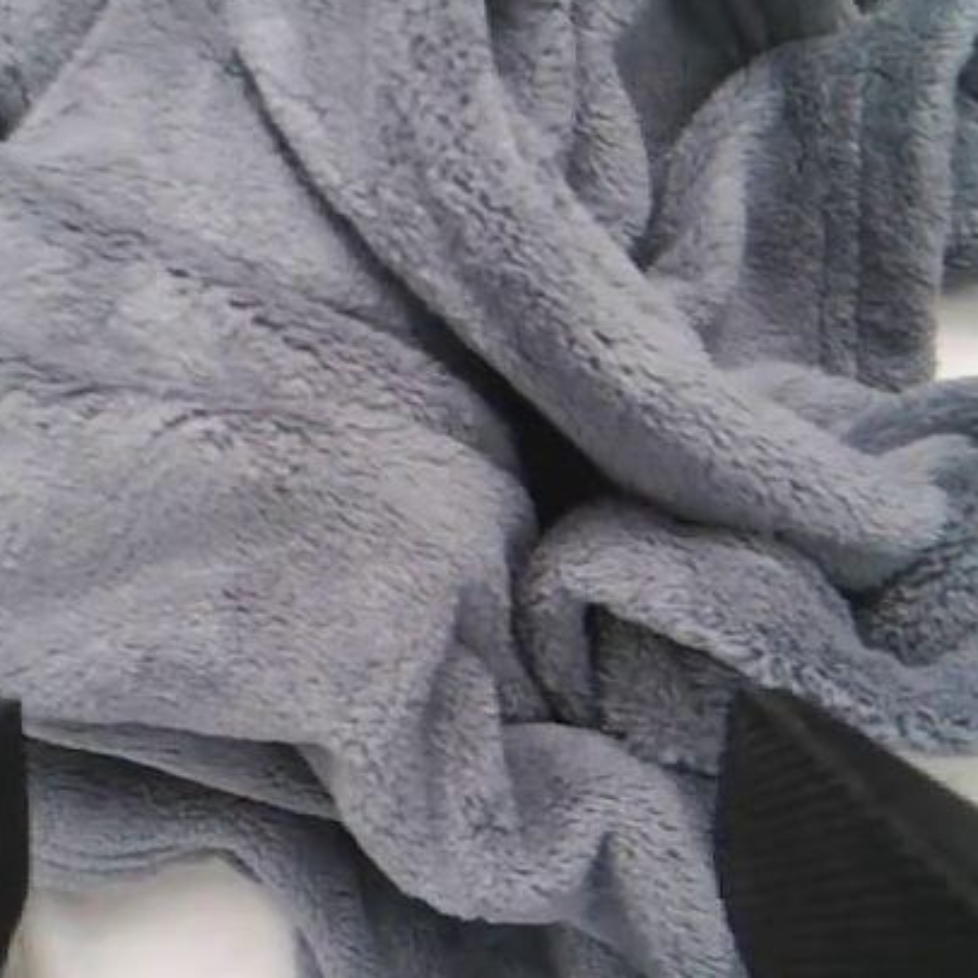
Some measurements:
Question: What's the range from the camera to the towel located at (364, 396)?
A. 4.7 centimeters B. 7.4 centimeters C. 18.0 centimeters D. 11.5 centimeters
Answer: C.

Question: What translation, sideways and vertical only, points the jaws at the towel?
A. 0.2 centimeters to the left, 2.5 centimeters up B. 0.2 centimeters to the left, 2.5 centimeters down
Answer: A.

